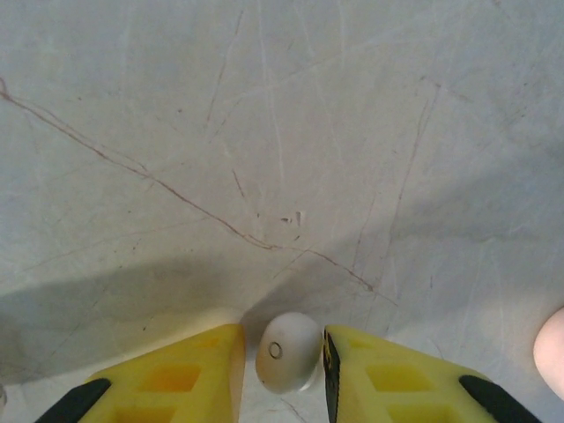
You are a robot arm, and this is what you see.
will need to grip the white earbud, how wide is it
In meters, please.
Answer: 0.016 m
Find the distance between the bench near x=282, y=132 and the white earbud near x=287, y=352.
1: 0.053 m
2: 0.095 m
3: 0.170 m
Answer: 1
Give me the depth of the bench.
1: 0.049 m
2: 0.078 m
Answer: 2
